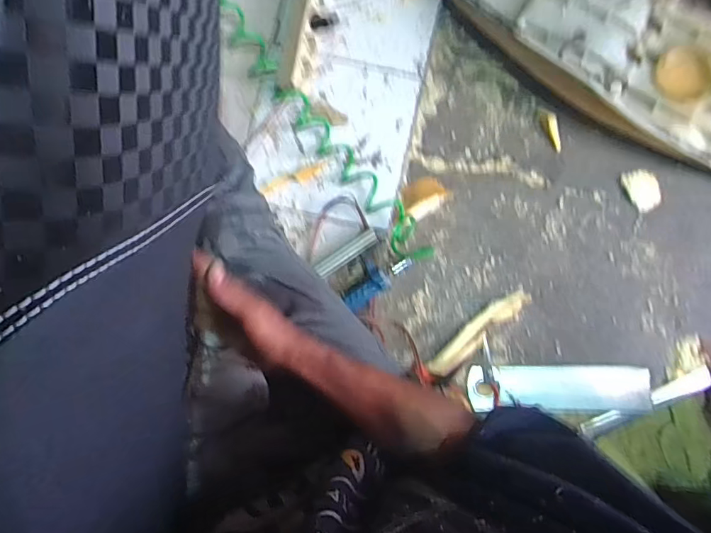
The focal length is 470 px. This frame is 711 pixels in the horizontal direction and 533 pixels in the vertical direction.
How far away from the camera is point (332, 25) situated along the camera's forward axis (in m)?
0.836

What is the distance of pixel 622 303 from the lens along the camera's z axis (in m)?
0.831

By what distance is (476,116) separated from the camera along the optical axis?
87.5cm

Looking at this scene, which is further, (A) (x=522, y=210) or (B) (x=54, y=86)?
(A) (x=522, y=210)

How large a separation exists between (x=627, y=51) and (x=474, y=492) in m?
0.772

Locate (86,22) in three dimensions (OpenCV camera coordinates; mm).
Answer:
(-99, -90, 171)

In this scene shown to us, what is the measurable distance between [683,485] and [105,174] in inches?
37.92

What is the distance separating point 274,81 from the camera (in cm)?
86.2

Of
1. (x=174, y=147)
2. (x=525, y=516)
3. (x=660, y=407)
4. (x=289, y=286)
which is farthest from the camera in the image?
(x=660, y=407)

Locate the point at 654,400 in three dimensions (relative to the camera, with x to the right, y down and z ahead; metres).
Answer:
(0.502, 0.226, 0.796)

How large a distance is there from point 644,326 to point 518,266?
0.234 metres

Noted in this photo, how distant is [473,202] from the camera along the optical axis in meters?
0.857

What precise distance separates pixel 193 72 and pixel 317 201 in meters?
0.600

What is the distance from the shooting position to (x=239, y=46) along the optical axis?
0.873 metres

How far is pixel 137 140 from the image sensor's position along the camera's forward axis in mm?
212

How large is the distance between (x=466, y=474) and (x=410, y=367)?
0.456 meters

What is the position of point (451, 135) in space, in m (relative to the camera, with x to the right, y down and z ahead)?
(0.178, -0.243, 0.876)

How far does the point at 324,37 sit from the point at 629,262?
0.679 metres

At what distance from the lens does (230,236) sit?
0.600 metres

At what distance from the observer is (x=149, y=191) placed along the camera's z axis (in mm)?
229

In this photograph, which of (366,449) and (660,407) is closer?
(366,449)

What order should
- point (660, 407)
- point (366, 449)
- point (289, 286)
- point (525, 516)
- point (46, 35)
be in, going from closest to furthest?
1. point (46, 35)
2. point (525, 516)
3. point (366, 449)
4. point (289, 286)
5. point (660, 407)

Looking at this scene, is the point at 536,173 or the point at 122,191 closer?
the point at 122,191
